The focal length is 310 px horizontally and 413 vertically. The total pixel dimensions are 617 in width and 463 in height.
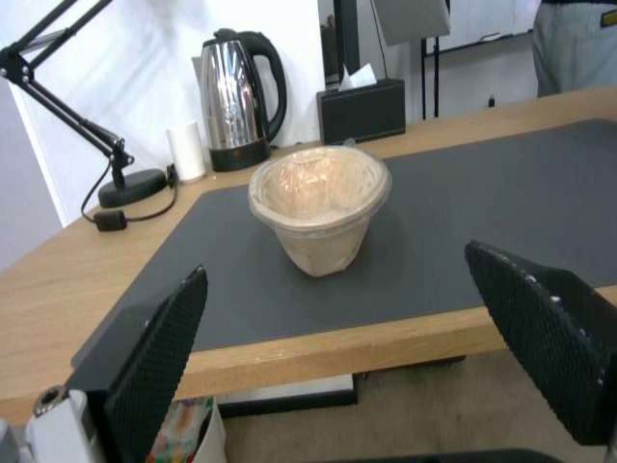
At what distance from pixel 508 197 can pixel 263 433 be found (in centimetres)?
105.5

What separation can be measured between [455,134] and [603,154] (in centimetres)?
25.6

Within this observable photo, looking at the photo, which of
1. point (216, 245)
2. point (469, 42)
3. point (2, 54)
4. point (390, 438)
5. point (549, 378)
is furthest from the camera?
point (469, 42)

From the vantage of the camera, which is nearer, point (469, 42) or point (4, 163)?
point (4, 163)

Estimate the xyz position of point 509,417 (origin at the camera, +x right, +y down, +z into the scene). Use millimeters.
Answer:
(706, 467, 1070)

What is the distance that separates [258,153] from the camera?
29.40 inches

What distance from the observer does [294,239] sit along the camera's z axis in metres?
0.265

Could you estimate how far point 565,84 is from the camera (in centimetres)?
100.6

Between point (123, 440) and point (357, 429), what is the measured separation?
1.176 m

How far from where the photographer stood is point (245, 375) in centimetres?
22.7

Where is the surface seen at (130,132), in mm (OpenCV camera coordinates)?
(-498, -223, 866)

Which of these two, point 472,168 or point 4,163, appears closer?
point 472,168

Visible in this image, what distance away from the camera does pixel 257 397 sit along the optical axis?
1261mm

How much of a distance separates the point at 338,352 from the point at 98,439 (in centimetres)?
17.4

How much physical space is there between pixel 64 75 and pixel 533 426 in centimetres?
163.9

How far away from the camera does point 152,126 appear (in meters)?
0.859

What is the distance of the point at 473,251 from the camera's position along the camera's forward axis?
11.8 centimetres

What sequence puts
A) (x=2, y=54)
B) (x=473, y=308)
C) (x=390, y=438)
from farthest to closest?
(x=390, y=438), (x=2, y=54), (x=473, y=308)

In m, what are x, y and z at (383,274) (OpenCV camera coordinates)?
(0.073, 0.026, 0.297)

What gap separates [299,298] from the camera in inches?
11.33

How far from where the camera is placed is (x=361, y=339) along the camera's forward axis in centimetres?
22.6

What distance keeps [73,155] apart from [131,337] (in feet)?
3.454

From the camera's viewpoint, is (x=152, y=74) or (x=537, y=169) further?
(x=152, y=74)
